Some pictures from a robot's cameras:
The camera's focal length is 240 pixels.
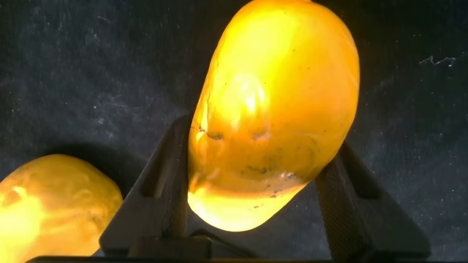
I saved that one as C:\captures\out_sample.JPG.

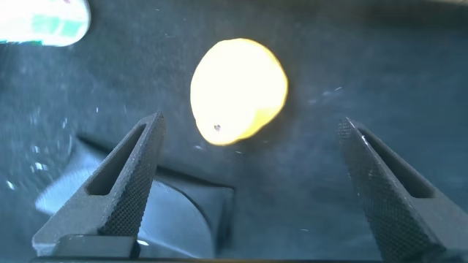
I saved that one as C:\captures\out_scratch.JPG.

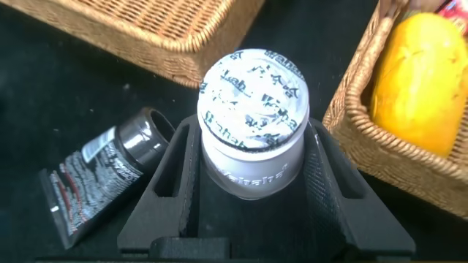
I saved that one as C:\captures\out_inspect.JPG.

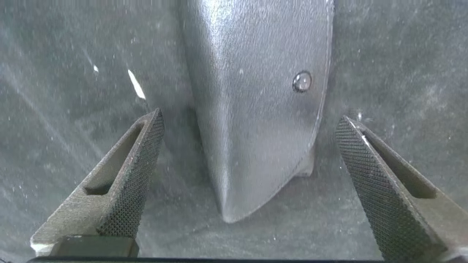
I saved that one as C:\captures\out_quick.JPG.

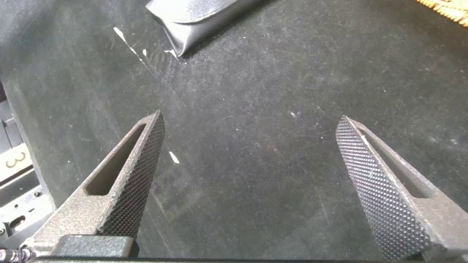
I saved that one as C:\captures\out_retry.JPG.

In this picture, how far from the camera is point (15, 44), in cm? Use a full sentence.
From where the picture was taken, point (15, 44) is about 42.9 cm away.
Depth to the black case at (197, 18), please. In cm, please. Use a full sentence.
The black case at (197, 18) has a depth from the camera of 25.6 cm.
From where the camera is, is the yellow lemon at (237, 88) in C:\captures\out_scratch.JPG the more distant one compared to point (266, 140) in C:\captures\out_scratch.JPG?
No.
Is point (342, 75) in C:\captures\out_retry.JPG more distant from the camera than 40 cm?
No.
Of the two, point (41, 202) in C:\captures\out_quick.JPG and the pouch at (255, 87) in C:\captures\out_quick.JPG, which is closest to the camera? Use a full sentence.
Looking at point (41, 202) in C:\captures\out_quick.JPG and the pouch at (255, 87) in C:\captures\out_quick.JPG, the camera sits closer to the pouch at (255, 87) in C:\captures\out_quick.JPG.
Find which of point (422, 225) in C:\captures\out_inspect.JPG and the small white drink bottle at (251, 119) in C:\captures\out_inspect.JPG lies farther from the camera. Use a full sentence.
As for point (422, 225) in C:\captures\out_inspect.JPG and the small white drink bottle at (251, 119) in C:\captures\out_inspect.JPG, the farther away is point (422, 225) in C:\captures\out_inspect.JPG.
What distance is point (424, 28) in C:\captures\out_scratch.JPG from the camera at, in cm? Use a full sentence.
The distance from the camera to point (424, 28) in C:\captures\out_scratch.JPG is 17.3 cm.
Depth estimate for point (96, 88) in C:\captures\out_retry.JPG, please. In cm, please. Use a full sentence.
The distance from the camera to point (96, 88) in C:\captures\out_retry.JPG is 33.3 cm.
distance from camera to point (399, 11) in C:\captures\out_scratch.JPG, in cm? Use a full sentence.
Point (399, 11) in C:\captures\out_scratch.JPG sits 17.1 cm from the camera.
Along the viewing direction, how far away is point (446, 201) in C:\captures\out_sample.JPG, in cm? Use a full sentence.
The distance from the camera to point (446, 201) in C:\captures\out_sample.JPG is 14.7 cm.
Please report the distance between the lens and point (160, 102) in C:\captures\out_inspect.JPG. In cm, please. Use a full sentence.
Point (160, 102) in C:\captures\out_inspect.JPG appears at a camera distance of 23.3 cm.
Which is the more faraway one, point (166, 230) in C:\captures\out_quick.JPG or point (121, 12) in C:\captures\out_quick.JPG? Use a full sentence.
Comparing point (121, 12) in C:\captures\out_quick.JPG and point (166, 230) in C:\captures\out_quick.JPG, the more distant object is point (166, 230) in C:\captures\out_quick.JPG.
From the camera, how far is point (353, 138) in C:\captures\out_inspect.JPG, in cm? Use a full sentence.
From the lens, point (353, 138) in C:\captures\out_inspect.JPG is about 16.8 cm away.
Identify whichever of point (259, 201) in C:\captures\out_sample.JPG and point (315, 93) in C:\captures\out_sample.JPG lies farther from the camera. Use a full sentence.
Given point (259, 201) in C:\captures\out_sample.JPG and point (315, 93) in C:\captures\out_sample.JPG, the farther one from the lens is point (259, 201) in C:\captures\out_sample.JPG.
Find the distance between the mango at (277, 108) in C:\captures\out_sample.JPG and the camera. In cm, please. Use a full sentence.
The camera depth at the mango at (277, 108) in C:\captures\out_sample.JPG is 7.8 cm.
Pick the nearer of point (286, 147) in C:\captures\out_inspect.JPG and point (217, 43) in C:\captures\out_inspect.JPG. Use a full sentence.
Of point (217, 43) in C:\captures\out_inspect.JPG and point (286, 147) in C:\captures\out_inspect.JPG, the one nearer the lens is point (286, 147) in C:\captures\out_inspect.JPG.
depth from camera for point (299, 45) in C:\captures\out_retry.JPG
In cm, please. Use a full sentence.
The camera sees point (299, 45) in C:\captures\out_retry.JPG at a depth of 23.6 cm.
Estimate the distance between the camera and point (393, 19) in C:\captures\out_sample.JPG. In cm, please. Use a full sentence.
The estimated depth of point (393, 19) in C:\captures\out_sample.JPG from the camera is 9.2 cm.
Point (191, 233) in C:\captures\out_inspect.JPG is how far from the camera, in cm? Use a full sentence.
The z-distance from the camera to point (191, 233) in C:\captures\out_inspect.JPG is 7.9 cm.
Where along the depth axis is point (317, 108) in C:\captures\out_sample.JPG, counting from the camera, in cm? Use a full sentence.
Measured from the camera, point (317, 108) in C:\captures\out_sample.JPG is 7.9 cm away.
